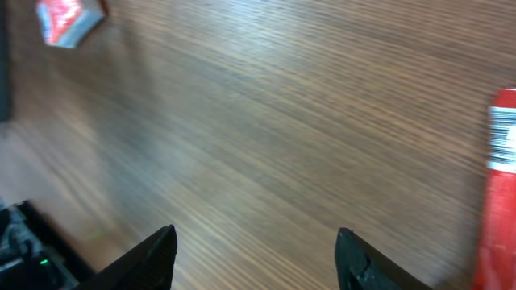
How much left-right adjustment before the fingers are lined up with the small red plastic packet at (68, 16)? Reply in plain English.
18.7 cm left or so.

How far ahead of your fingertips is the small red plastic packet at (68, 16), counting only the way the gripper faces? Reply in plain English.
21.4 cm in the pointing direction.

